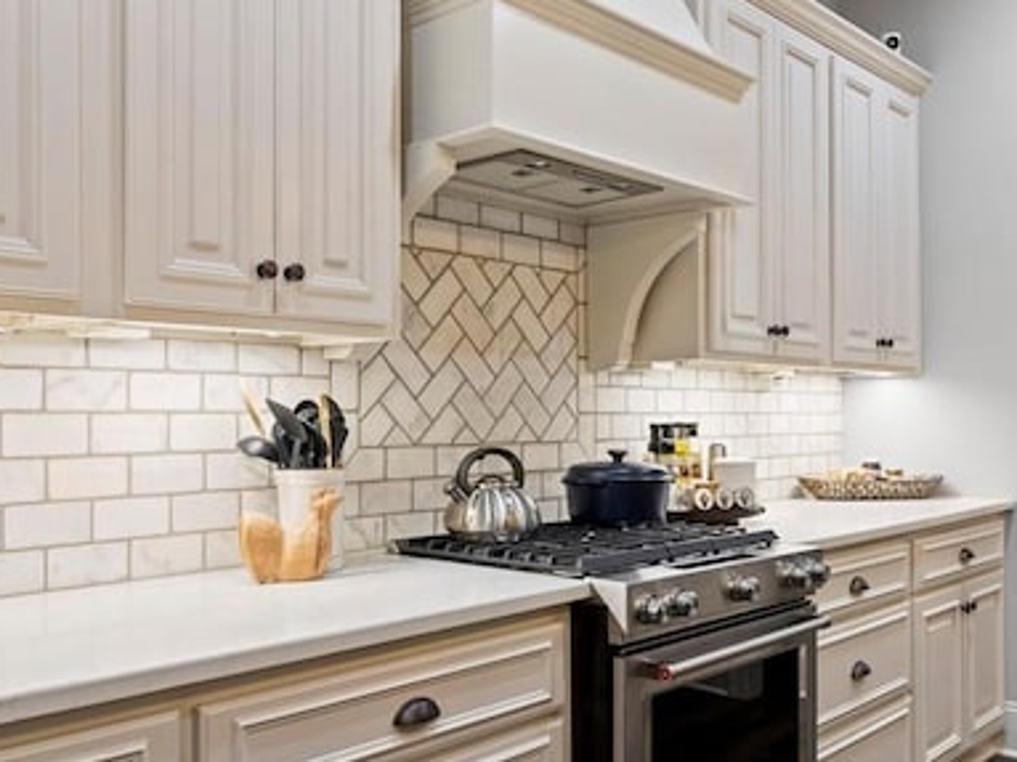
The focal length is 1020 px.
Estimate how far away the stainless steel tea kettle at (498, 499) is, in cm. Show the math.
Opposite edges: (443, 517), (540, 517)
Physical size ≈ 22.0 cm
Apparent size = 540 - 443 = 97 px
Distance from the camera = focal length × physical size / apparent size = 1020 × 22.0 / 97 = 231.3 cm
